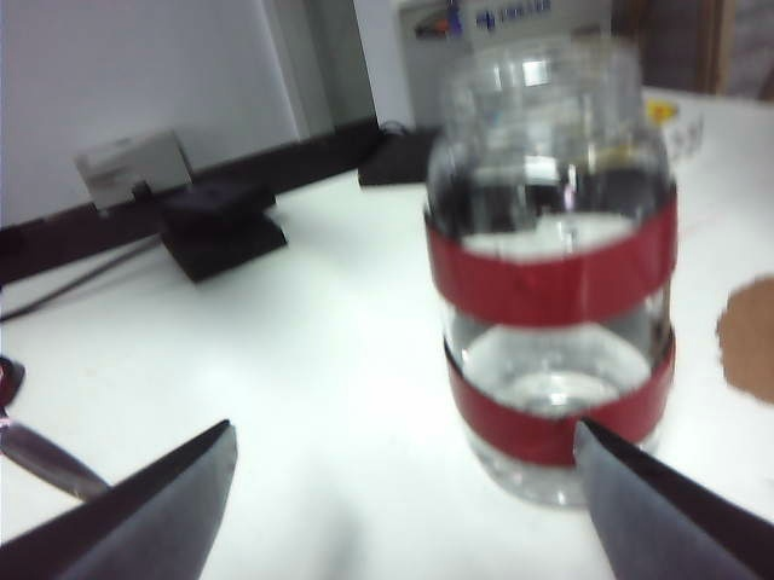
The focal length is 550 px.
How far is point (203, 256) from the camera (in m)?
0.370
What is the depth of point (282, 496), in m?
0.194
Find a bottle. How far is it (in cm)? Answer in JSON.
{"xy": [552, 214], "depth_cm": 11.7}
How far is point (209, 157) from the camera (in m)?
3.387
